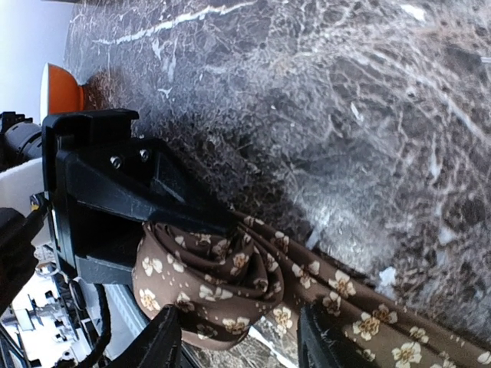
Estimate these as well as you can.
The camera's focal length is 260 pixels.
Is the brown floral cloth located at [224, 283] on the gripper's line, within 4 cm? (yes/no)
yes
